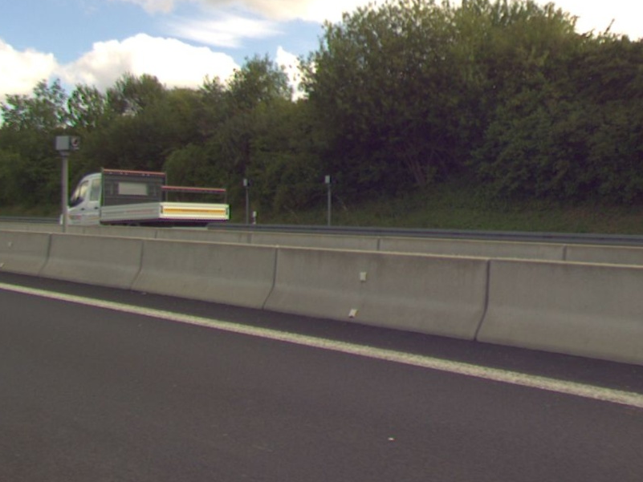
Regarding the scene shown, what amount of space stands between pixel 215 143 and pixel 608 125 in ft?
85.6

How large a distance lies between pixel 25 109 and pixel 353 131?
44.1 meters

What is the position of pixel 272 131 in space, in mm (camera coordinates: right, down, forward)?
(-2671, -6098, 46337)

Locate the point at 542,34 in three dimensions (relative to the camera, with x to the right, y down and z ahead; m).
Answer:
(9.46, -8.66, 33.08)

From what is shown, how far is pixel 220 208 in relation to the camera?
20000 mm

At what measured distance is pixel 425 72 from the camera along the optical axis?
1380 inches

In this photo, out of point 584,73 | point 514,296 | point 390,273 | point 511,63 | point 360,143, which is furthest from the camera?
point 360,143

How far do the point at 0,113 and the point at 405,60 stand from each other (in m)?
45.7

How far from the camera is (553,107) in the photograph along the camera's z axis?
3172 centimetres

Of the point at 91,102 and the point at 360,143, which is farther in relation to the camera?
the point at 91,102

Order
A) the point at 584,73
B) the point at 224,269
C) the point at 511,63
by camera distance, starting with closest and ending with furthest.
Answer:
the point at 224,269 < the point at 584,73 < the point at 511,63

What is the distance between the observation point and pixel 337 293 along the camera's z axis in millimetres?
9521

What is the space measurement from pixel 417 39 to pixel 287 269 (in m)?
27.5

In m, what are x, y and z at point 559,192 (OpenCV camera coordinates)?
(9.23, -1.82, 30.17)

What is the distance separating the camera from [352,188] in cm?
3969

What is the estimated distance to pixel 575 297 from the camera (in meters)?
7.05

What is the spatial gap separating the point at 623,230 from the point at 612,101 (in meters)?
5.96

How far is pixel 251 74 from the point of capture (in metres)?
50.5

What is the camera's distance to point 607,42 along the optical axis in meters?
32.6

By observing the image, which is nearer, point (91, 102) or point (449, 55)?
point (449, 55)

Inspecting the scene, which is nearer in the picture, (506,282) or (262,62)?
(506,282)

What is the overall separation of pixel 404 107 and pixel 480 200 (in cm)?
508

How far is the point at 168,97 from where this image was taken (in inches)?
2289
